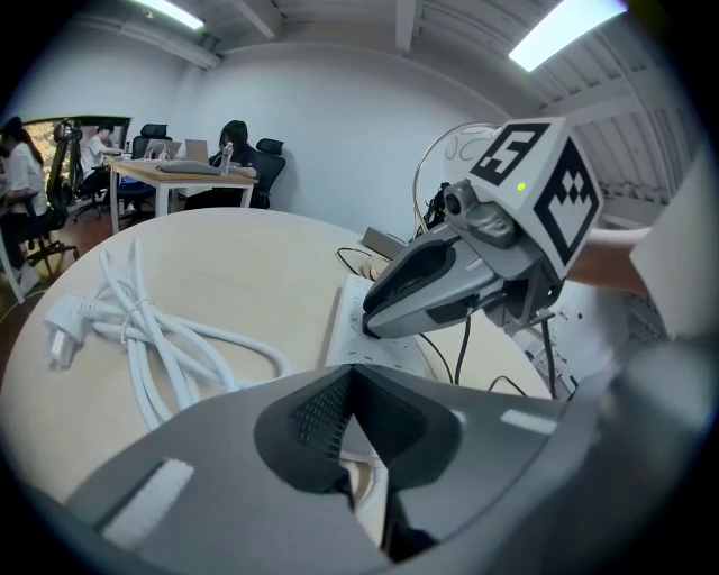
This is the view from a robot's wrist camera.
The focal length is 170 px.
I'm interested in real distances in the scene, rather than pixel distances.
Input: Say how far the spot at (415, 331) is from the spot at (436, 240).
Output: 8.1 cm
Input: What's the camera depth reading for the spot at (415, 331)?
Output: 12.5 cm
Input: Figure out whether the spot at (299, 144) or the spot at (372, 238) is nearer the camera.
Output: the spot at (372, 238)
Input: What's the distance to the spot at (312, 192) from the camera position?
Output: 170.8 cm
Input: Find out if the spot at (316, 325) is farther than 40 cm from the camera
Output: no
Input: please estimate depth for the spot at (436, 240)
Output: 14.0 cm
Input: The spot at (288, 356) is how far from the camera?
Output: 13.5 cm
